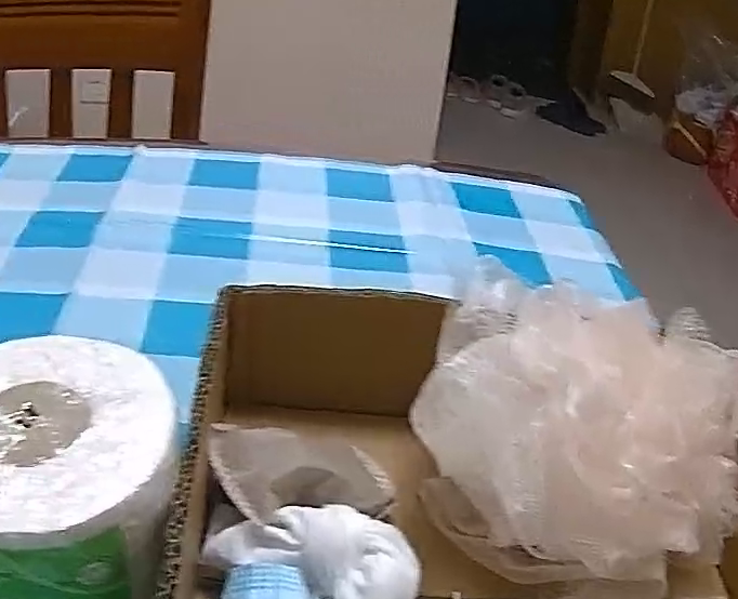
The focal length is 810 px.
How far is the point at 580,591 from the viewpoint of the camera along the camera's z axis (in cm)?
27.7

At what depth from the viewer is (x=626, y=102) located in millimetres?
3539

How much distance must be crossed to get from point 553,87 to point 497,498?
365.8 centimetres

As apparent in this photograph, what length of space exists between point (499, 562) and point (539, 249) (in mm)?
347

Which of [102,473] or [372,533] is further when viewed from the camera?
[372,533]

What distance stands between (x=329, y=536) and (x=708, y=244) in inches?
100.38

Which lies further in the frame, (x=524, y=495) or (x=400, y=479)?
(x=400, y=479)

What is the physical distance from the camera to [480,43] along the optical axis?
12.412 feet

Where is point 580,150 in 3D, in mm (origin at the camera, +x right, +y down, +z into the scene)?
(829, -596, 3052)

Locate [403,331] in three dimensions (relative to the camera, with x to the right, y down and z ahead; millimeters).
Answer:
(16, 15, 381)

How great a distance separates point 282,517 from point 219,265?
0.270m

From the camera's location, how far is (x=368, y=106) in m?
2.173

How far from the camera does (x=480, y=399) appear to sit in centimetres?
29.1

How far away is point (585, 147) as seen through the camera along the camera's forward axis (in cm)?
308.8

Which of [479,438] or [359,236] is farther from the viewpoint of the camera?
[359,236]

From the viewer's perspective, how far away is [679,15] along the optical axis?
333.8 centimetres

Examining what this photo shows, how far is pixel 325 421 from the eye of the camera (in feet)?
1.302

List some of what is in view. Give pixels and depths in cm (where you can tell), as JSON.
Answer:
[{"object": "pale mesh bath pouf", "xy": [588, 427]}, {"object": "grey lace cloth", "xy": [291, 471]}, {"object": "toilet roll", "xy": [35, 471], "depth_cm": 23.0}]
